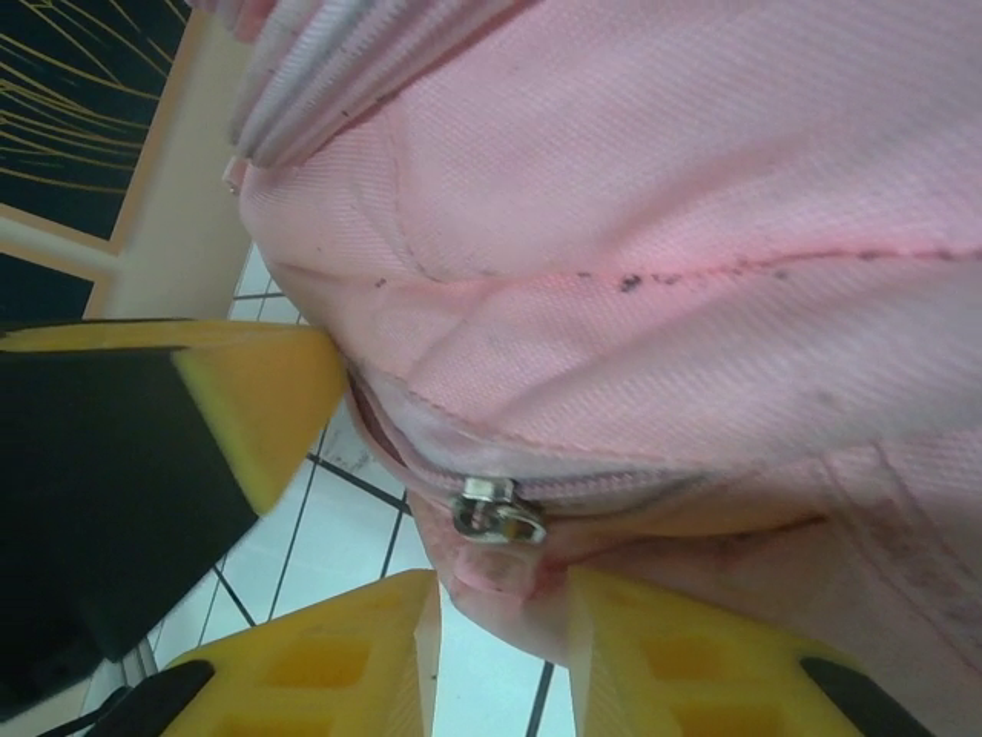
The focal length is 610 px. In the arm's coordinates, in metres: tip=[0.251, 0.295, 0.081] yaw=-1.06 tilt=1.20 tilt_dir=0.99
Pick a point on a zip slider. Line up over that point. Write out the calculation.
Zip slider: pixel (488, 510)
Spot straight below the gripper: (550, 604)
Error right in the picture ≈ 0.003 m
Error up in the picture ≈ 0.012 m
Picture right, in the arm's axes = (cos(yaw), sin(yaw)) = (cos(-1.06), sin(-1.06)) = (0.489, -0.872)
Picture up, in the arm's axes = (-sin(yaw), cos(yaw)) = (0.872, 0.489)
Move = error right · picture right + error up · picture up = 0.003 · (0.489, -0.872) + 0.012 · (0.872, 0.489) = (0.012, 0.003) m
Target = tip + move = (0.251, 0.295) + (0.012, 0.003) = (0.263, 0.298) m
Length of the move = √(0.012² + 0.003²) = 0.012 m
Already lined up (within 0.02 m)? 0.012 < 0.02, so yes
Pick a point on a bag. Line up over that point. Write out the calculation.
Bag: pixel (635, 261)
Spot straight below the gripper: (550, 604)
Error right in the picture ≈ 0.043 m
Error up in the picture ≈ 0.030 m
Picture right, in the arm's axes = (cos(yaw), sin(yaw)) = (cos(-1.06), sin(-1.06)) = (0.489, -0.872)
Picture up, in the arm's axes = (-sin(yaw), cos(yaw)) = (0.872, 0.489)
Move = error right · picture right + error up · picture up = 0.043 · (0.489, -0.872) + 0.030 · (0.872, 0.489) = (0.047, -0.023) m
Target = tip + move = (0.251, 0.295) + (0.047, -0.023) = (0.298, 0.272) m
Length of the move = √(0.047² + (-0.023)²) = 0.052 m
Already lined up (within 0.02 m)? 0.052 ≥ 0.02, so no
